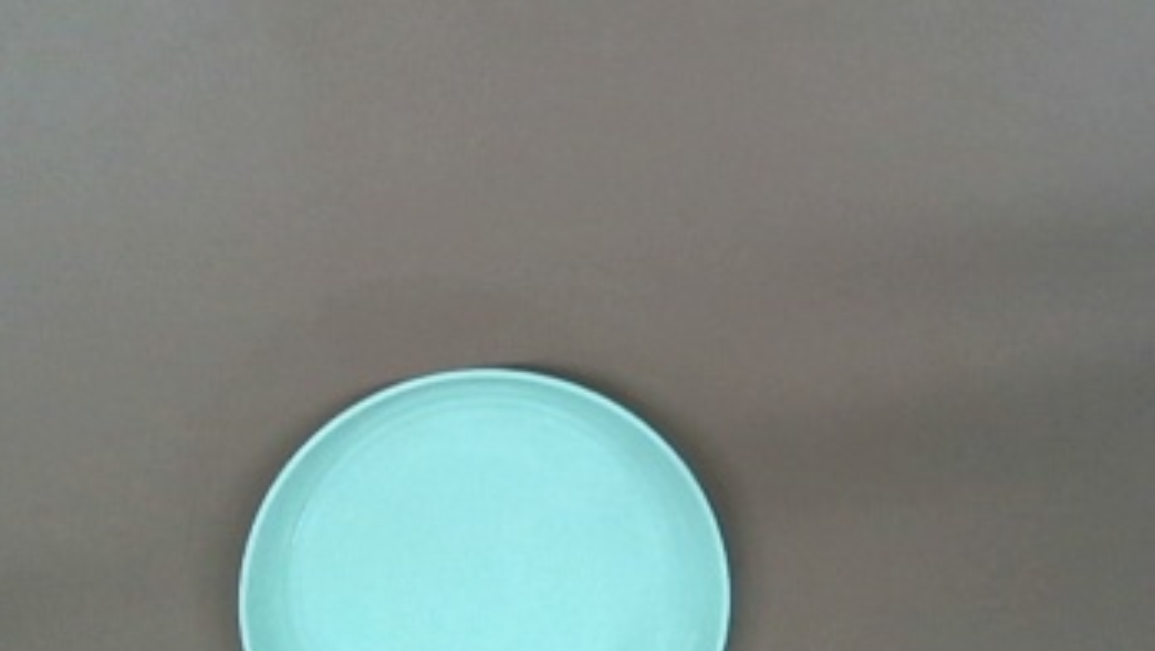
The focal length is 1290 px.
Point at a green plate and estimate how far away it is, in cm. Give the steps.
Location: (486, 602)
Edge pixels: (240, 601), (731, 601)
Span in pixels = 731 - 240 = 491 px
Real span: about 19.8 cm
Depth = focal length * real span / span in pixels = 1290 * 19.8 / 491 = 52.0 cm
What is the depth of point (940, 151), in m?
0.52
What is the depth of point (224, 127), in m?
0.51
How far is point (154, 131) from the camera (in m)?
0.51
